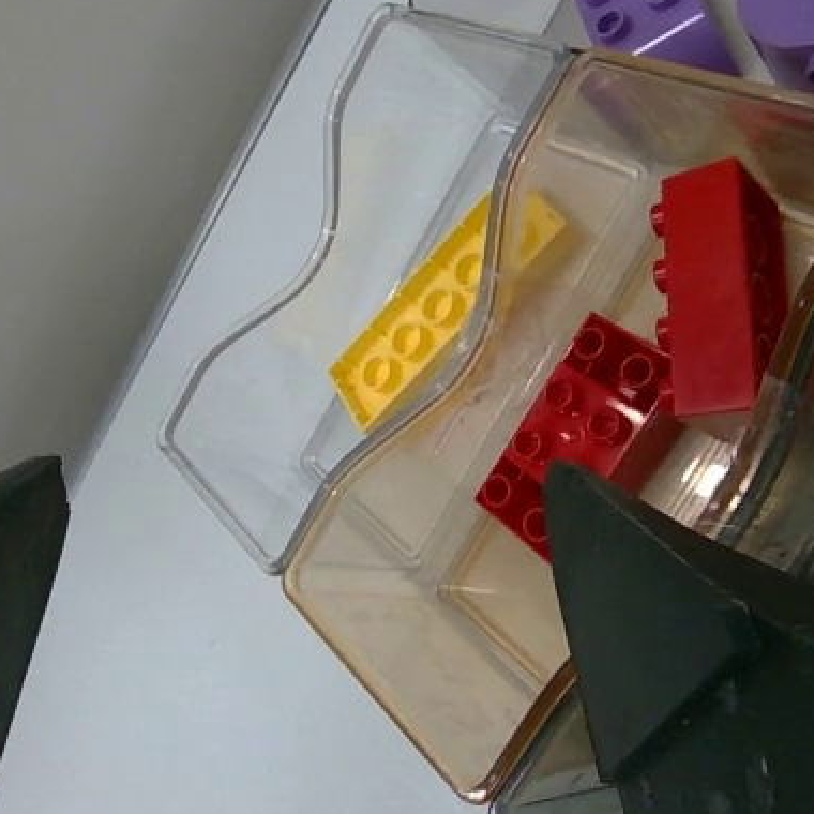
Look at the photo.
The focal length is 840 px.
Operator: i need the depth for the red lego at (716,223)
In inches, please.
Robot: 7.9 in
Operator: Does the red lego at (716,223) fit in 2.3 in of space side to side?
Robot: yes
